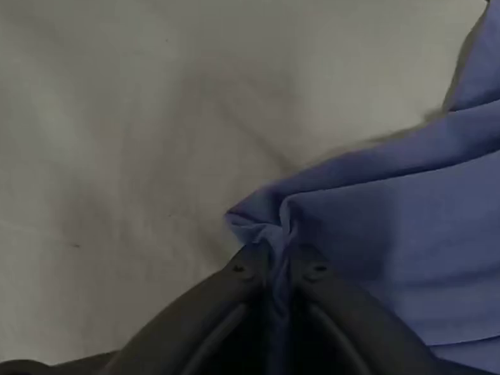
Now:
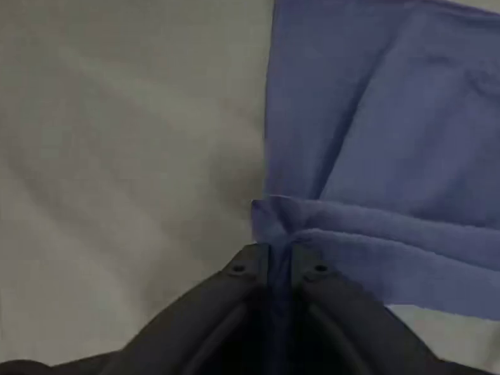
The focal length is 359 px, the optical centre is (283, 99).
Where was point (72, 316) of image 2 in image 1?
[0, 157]
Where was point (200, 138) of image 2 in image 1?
out of view
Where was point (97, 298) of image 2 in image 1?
[42, 124]
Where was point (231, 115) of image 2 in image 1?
out of view
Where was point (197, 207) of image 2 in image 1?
out of view
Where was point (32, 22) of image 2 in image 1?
out of view
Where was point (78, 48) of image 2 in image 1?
out of view
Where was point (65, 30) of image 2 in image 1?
out of view
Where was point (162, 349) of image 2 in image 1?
on the gripper
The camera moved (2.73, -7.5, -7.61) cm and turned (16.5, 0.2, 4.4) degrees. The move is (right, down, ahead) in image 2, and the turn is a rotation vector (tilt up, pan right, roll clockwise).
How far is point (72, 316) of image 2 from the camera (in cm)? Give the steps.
In image 1: (0, 157)
Lens distortion: too large to triangulate
Depth ~ 17.0 cm
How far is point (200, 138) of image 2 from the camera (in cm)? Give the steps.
In image 1: out of view, so can't triangulate
Depth ~ 27.7 cm
